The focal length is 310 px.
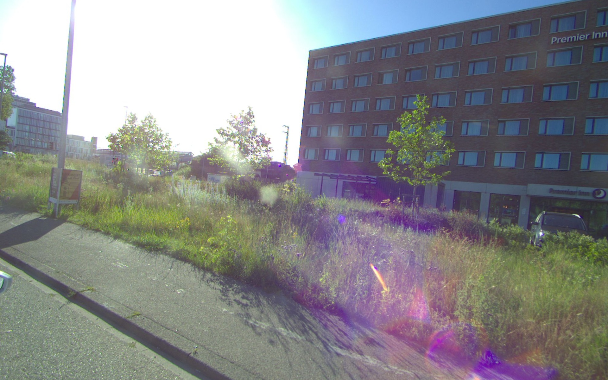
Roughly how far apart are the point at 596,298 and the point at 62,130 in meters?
12.2

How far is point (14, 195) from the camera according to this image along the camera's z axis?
28.9ft

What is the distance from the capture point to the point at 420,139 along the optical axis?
1167cm

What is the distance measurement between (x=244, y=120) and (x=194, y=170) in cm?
6551

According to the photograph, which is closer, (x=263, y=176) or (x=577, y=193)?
(x=577, y=193)

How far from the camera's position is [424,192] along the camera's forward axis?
1066 inches

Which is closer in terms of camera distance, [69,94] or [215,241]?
[215,241]

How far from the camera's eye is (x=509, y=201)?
98.2ft

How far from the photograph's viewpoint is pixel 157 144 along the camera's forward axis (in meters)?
23.2

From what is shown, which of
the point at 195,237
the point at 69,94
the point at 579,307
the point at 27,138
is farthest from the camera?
the point at 27,138

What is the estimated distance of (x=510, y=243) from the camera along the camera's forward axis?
37.7ft

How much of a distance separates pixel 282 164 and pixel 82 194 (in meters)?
60.9

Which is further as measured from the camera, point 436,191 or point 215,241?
point 436,191

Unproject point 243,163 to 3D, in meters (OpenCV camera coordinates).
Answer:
(-3.50, -1.89, 17.65)

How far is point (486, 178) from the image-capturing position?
30952 mm

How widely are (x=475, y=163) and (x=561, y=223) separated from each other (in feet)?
63.8

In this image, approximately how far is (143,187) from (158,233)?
8.03 meters

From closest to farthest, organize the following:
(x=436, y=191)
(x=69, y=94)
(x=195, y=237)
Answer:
(x=195, y=237) < (x=69, y=94) < (x=436, y=191)

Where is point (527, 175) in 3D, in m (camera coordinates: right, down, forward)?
(20.67, -2.06, 29.11)

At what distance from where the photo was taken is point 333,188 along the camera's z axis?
133 ft

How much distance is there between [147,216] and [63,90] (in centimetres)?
391

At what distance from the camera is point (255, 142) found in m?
17.7

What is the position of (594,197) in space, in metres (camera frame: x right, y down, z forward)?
(22.76, -0.08, 24.61)
